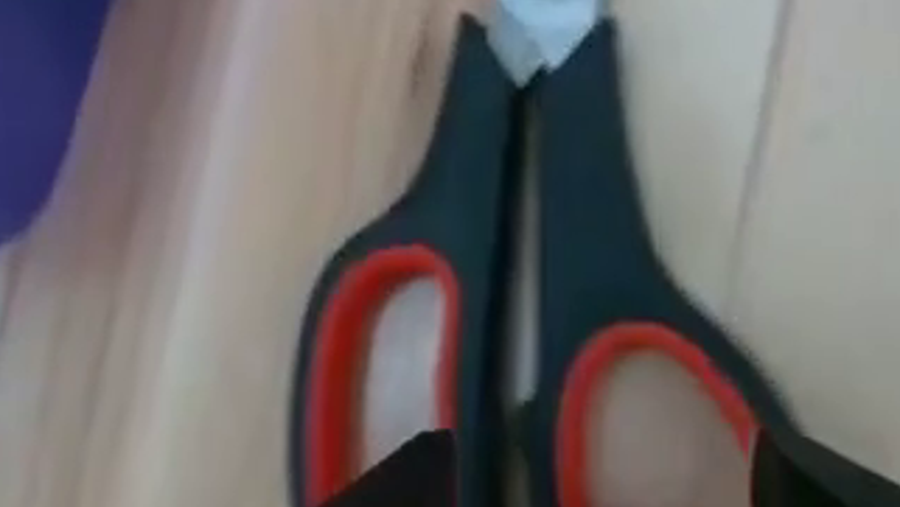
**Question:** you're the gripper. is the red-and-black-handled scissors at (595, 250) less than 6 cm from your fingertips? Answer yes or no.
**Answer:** Yes.

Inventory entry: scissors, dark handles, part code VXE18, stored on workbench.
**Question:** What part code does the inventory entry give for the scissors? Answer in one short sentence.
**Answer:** The part code is VXE18.

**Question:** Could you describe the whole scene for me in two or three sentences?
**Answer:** A pair of scissors with dark handles and red-lined finger loops lies on a pale wooden surface. Part of a smooth blue-purple object shows in the upper left corner, and dark gripper tips poke in at the bottom. The picture is somewhat blurry.

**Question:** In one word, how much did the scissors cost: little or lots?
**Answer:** Unknown

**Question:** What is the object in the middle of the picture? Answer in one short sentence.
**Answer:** It is a pair of scissors.

